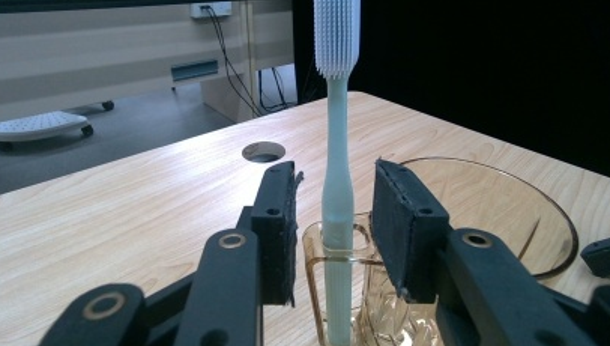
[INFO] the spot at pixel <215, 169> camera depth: 13.7 in
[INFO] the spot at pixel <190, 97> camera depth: 93.3 in
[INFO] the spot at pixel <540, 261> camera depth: 5.2 in
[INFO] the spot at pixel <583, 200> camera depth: 12.3 in
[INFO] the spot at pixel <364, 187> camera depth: 12.8 in
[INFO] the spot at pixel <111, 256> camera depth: 9.5 in
